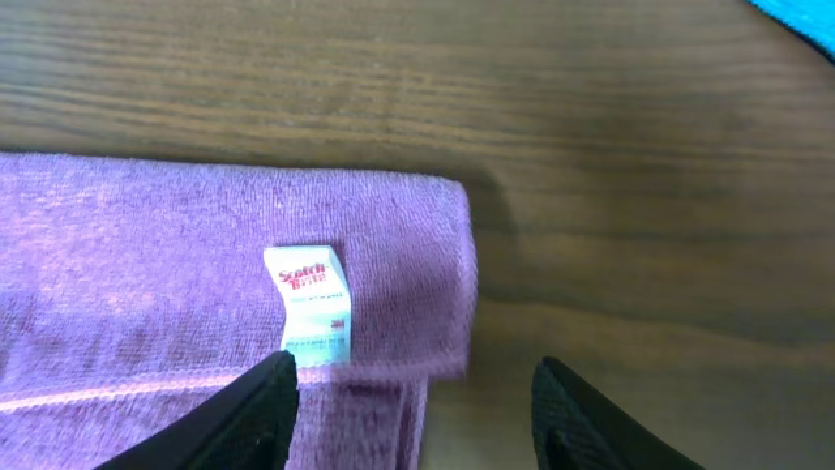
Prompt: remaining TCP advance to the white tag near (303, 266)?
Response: Around 0.03 meters forward.

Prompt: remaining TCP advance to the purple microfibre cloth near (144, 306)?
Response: Around 0.04 meters forward.

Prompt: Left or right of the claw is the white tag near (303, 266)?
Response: Left, I think.

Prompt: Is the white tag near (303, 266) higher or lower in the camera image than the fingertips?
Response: In the camera image, the white tag near (303, 266) appears higher than the fingertips.

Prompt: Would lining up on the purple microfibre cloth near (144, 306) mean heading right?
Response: no

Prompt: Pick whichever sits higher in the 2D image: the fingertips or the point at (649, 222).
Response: The point at (649, 222) is higher in the 2D image.

